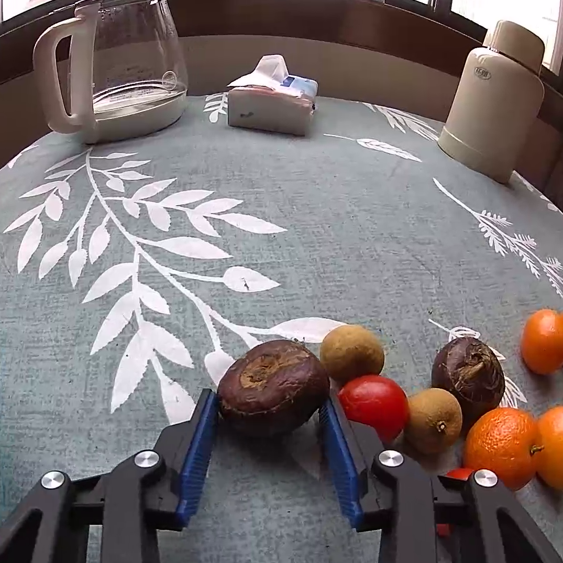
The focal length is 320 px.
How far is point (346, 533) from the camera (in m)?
0.098
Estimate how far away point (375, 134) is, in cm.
34.7
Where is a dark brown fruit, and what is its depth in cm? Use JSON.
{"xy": [271, 392], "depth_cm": 10.3}
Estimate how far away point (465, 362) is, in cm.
12.6
